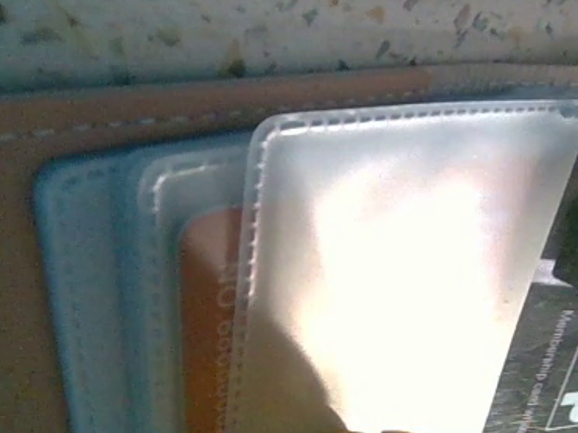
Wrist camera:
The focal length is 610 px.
<question>I want to know how far the point at [260, 371] is from the camera. Report lengths in cm.</question>
<answer>~7.4 cm</answer>
<question>Give me the range from the camera to the point at [474, 362]. Report lengths in cm.</question>
<answer>~9.4 cm</answer>
<question>What is the Euclidean distance between the point at [373, 124] and the point at [496, 31]? Report lengths in cm.</question>
<answer>~3.0 cm</answer>
<question>Between the point at [543, 112] and the point at [386, 86], what's the distance? Report lengths in cm.</question>
<answer>~2.2 cm</answer>
